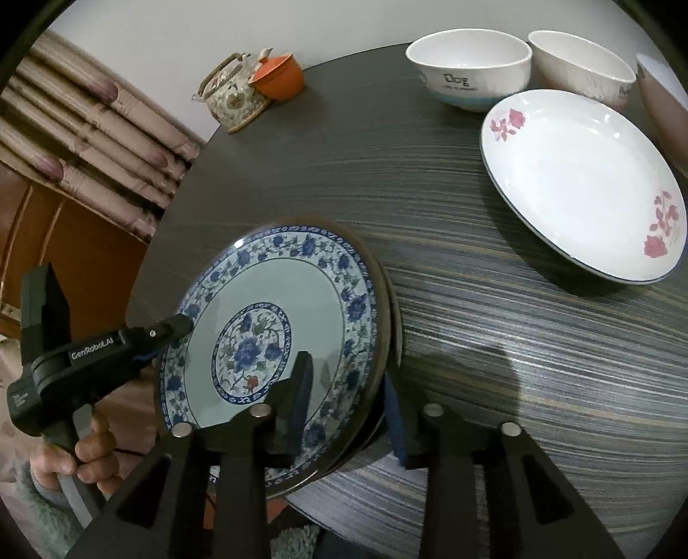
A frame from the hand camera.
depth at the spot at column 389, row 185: 18.9 cm
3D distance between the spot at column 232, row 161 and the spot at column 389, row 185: 28.4 cm
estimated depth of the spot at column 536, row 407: 10.1 cm
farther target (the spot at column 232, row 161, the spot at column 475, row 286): the spot at column 232, row 161
